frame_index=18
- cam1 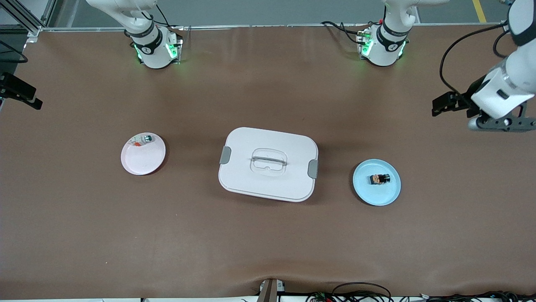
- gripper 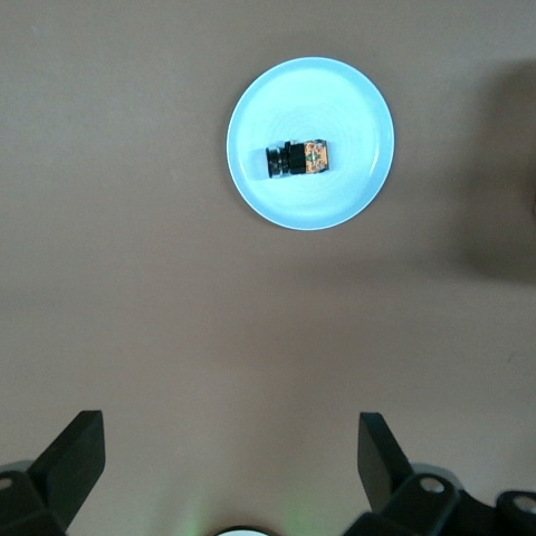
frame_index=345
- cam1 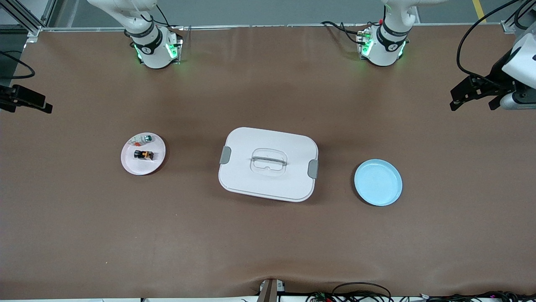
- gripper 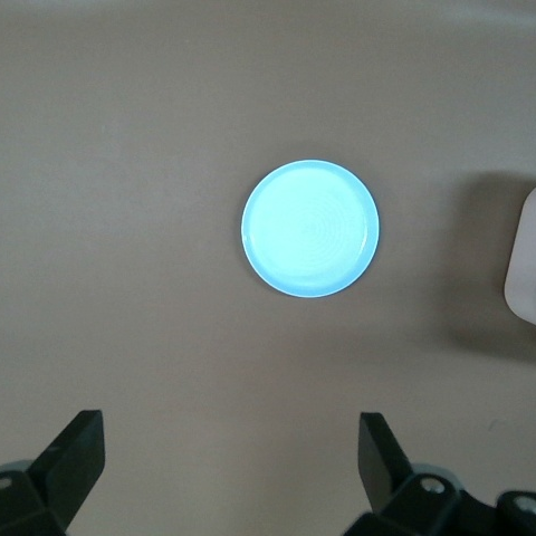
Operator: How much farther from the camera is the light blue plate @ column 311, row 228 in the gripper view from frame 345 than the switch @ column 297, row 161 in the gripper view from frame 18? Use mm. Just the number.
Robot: 127
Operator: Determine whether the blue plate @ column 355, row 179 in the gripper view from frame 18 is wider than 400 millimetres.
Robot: no
